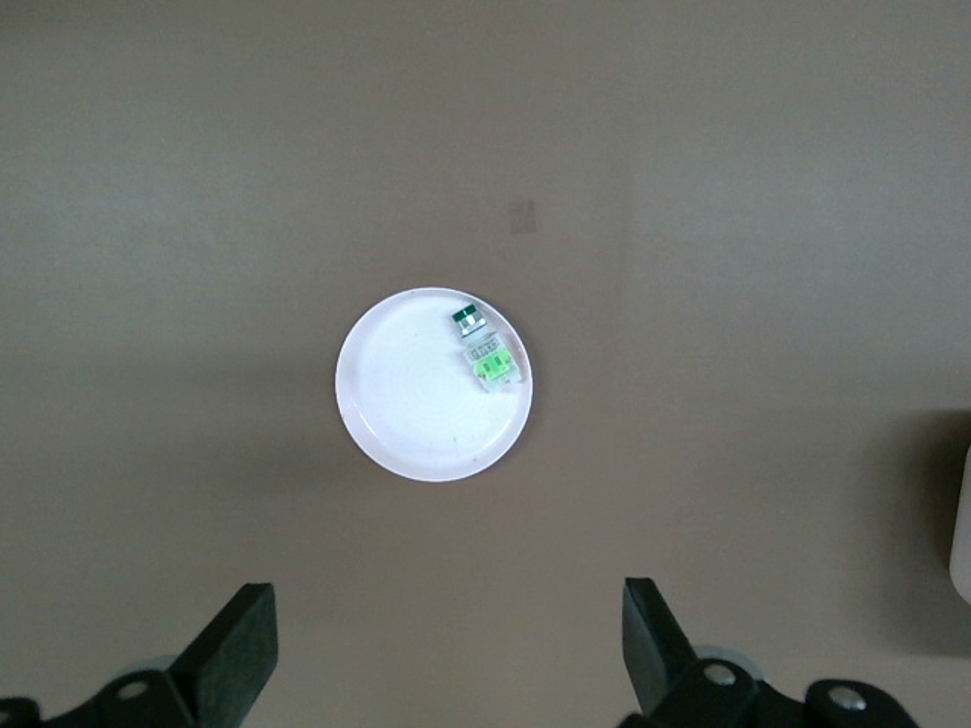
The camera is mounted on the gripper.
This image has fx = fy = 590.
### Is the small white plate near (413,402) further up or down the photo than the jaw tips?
Up.

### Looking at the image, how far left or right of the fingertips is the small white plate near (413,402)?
Left by 6.5 centimeters.

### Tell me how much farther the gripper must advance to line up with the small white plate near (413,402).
40.7 centimeters.

